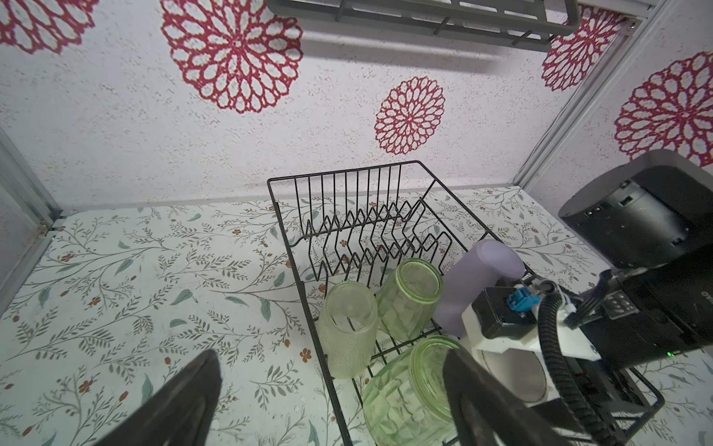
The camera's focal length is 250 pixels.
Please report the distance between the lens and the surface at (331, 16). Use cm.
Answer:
roughly 32.8 cm
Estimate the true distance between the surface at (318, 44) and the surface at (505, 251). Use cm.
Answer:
roughly 42.4 cm
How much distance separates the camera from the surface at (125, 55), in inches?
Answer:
roughly 14.8 in
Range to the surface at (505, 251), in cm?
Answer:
roughly 32.6 cm
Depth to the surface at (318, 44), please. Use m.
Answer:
roughly 0.431 m
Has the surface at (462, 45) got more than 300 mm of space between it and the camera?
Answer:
yes
